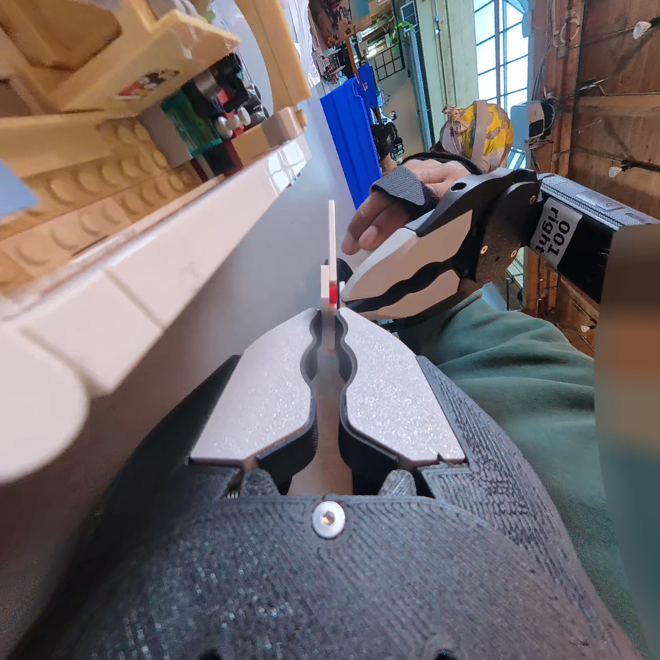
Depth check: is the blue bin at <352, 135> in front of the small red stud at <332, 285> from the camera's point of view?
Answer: no
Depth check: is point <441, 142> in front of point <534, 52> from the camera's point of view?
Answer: yes
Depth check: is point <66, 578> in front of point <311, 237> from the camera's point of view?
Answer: yes
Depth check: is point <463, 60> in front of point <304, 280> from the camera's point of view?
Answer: no
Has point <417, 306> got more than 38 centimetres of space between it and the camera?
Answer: no
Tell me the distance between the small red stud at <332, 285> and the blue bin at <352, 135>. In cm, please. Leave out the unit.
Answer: 61.2
